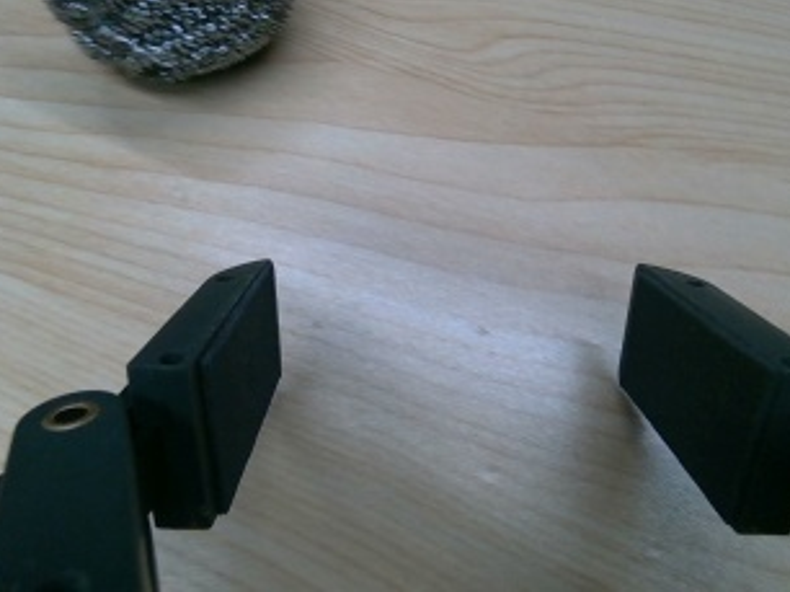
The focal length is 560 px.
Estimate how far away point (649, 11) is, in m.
0.165
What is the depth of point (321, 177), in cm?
13.7
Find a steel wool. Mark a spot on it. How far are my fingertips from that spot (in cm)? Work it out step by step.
Where the fingertips would meet: pixel (448, 314), depth ≈ 11.2 cm
Steel wool: pixel (166, 16), depth ≈ 12.3 cm
Ahead = object depth - fingertip depth = 12.3 - 11.2 = 1.1 cm
Right of the fingertips ≈ -6.1 cm
Down from the fingertips ≈ -6.5 cm
Total distance = √(ahead² + right² + down²) = √(1.1² + (-6.1)² + (-6.5)²) = 9.0 cm
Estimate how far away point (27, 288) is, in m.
0.124
